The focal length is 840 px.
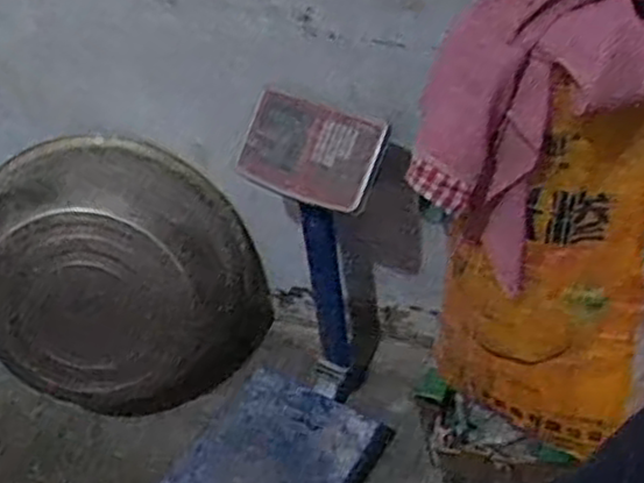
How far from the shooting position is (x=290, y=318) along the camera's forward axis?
179.2 centimetres

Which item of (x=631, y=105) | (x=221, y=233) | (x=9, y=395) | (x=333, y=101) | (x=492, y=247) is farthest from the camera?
(x=9, y=395)

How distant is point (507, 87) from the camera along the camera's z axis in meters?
0.961

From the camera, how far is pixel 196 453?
1531 millimetres

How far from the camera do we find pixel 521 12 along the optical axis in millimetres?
984

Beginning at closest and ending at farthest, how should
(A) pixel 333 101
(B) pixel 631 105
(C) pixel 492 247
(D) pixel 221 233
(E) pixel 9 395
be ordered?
(B) pixel 631 105 → (C) pixel 492 247 → (A) pixel 333 101 → (D) pixel 221 233 → (E) pixel 9 395

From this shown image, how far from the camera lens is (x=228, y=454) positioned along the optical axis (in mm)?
1536

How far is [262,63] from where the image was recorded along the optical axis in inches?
54.64

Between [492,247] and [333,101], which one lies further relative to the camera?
[333,101]

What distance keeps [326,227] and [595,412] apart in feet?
1.938

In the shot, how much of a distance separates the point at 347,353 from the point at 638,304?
0.822 metres

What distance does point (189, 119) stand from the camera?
158.9cm

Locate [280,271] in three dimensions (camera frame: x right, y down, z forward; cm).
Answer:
(-8.8, 6.4, 176.6)

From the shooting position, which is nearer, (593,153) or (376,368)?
(593,153)

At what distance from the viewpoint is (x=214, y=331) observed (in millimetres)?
1711

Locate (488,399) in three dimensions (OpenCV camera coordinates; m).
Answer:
(0.260, 0.247, 1.291)

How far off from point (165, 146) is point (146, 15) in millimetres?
300

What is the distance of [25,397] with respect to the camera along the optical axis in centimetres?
186.2

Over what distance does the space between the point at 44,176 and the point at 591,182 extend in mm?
1002

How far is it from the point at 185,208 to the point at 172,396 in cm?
42.4

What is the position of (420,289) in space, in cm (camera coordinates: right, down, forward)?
(19.8, 9.6, 166.6)

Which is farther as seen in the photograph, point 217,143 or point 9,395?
point 9,395

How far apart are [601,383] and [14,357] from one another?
110.7cm
